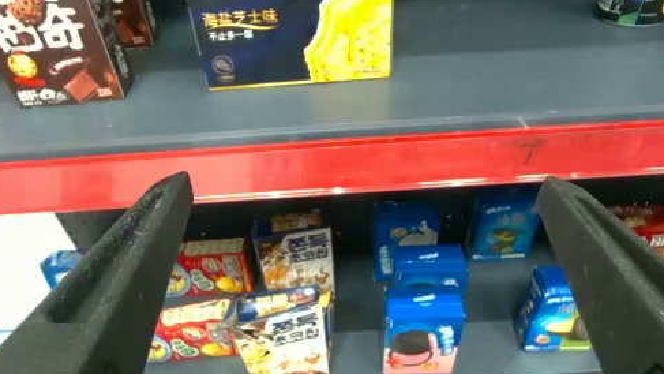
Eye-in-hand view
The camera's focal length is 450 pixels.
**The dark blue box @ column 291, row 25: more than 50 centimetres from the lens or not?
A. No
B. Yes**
A

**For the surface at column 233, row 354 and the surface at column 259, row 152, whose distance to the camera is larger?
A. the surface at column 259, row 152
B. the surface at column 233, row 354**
B

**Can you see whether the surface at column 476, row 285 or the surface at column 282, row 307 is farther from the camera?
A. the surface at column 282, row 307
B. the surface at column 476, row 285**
B

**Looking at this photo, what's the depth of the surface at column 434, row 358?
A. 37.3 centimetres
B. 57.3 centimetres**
B

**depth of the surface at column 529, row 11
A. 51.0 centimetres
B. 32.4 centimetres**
A

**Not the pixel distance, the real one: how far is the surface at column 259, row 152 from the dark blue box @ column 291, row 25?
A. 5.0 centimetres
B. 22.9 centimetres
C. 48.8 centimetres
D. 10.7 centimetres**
D

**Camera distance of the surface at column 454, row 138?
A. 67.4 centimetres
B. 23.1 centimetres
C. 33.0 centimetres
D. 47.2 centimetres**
C

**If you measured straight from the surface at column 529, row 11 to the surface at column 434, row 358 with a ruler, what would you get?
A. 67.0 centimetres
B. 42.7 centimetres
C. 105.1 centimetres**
B

